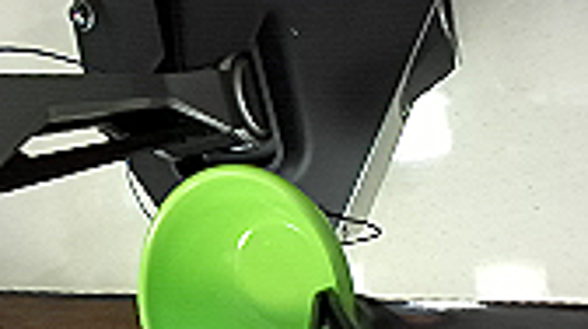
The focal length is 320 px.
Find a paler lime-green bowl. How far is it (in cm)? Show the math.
Location: (239, 253)
Edge pixels: (145, 246), (341, 246)
Apparent span = 341 - 145 = 196 px
Real span ≈ 10.6 cm
Depth = focal length · real span / apparent span = 320 · 10.6 / 196 = 17.3 cm
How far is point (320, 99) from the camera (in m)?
0.426
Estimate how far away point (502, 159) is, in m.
0.642
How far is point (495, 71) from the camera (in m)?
0.611
